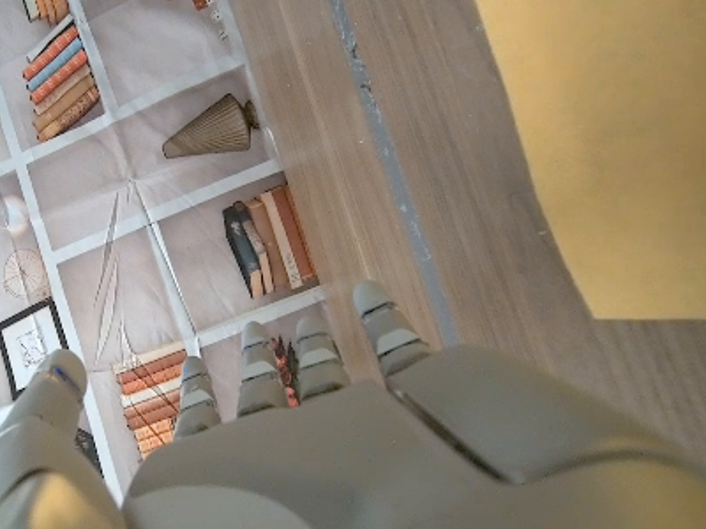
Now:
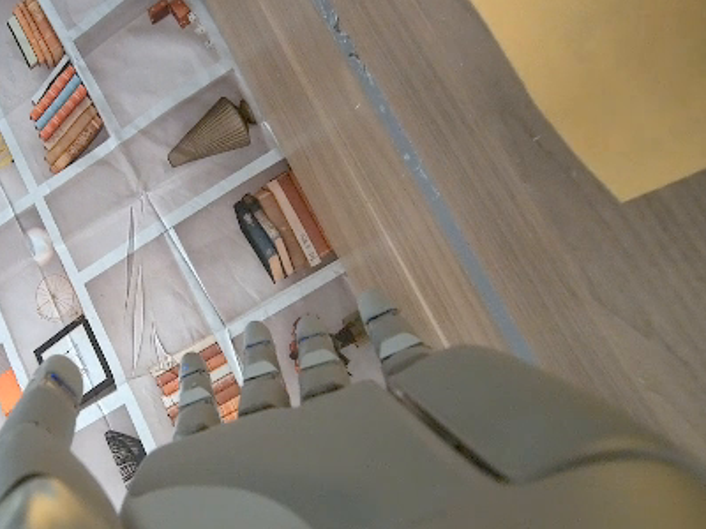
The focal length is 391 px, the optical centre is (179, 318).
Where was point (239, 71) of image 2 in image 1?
[249, 69]
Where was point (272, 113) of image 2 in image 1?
[276, 122]
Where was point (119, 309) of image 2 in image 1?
[89, 297]
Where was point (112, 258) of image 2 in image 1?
[89, 242]
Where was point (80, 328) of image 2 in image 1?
[46, 310]
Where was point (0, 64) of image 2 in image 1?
out of view
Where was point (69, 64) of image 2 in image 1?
[72, 25]
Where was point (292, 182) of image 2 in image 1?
[285, 197]
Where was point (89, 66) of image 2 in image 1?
[93, 31]
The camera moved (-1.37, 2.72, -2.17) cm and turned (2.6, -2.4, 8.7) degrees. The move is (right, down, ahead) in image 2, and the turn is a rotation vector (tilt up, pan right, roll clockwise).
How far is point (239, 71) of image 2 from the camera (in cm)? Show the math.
Same point in image 1: (249, 69)
Lens distortion: small, but non-square pixels can throw off triangulation
Estimated depth ≈ 55.6 cm
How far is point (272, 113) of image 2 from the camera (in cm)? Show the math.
Same point in image 1: (276, 122)
Lens distortion: small, but non-square pixels can throw off triangulation
Estimated depth ≈ 50.5 cm
